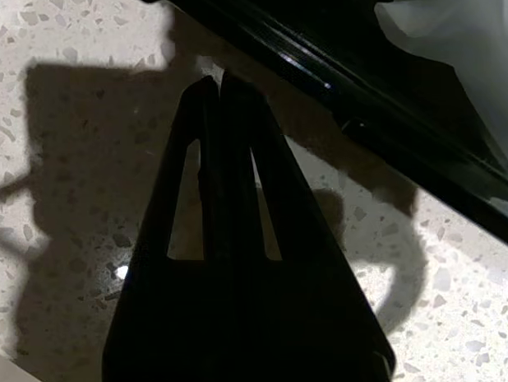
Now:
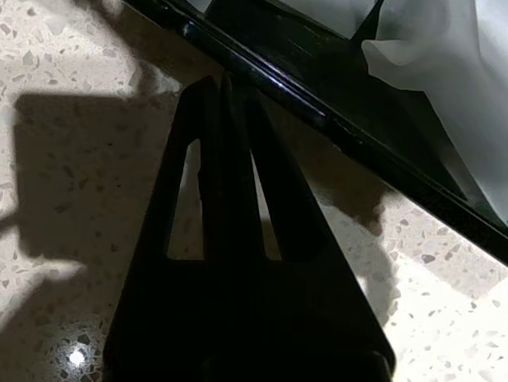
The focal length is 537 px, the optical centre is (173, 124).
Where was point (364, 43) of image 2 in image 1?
moved
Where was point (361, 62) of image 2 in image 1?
moved
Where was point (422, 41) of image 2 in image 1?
moved
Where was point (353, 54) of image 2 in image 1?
moved
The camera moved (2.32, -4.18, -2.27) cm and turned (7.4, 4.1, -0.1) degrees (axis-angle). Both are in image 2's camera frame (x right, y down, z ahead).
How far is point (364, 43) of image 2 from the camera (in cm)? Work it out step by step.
Match in image 1: it moved, so can't triangulate
Depth ≈ 14.1 cm
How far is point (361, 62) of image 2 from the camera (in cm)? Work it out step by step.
Match in image 1: it moved, so can't triangulate
Depth ≈ 14.2 cm
